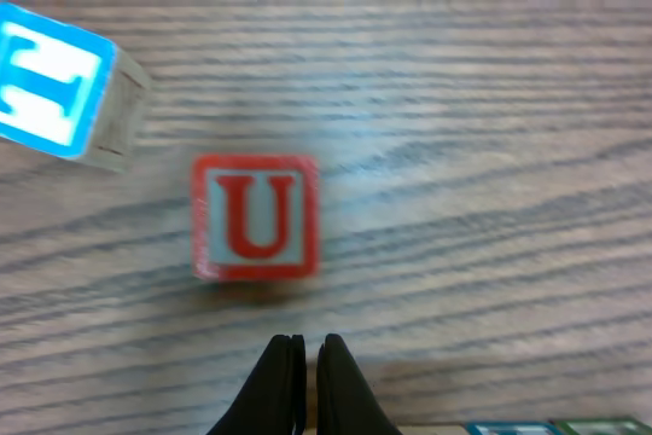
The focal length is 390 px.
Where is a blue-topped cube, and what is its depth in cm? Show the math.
Position in the image: (42, 90)
Endpoints: (33, 148), (74, 27)
Apparent size = √((74 − 33)² + (148 − 27)²) = 128 px
Actual size ≈ 2.9 cm
Distance = focal length × actual size ÷ apparent size = 390 × 2.9 ÷ 128 = 8.8 cm
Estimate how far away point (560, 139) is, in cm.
12.6
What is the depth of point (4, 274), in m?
0.12
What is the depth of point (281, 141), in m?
0.12
